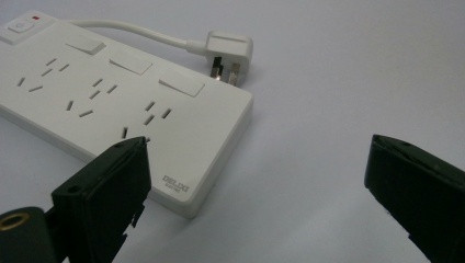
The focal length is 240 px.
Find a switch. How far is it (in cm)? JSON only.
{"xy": [173, 79], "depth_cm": 16.4}
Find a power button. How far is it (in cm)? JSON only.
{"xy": [20, 25], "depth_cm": 18.9}
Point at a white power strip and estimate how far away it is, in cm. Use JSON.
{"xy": [92, 93], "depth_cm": 15.6}
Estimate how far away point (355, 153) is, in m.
0.17
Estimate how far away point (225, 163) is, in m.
0.16
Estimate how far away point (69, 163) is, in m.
0.15
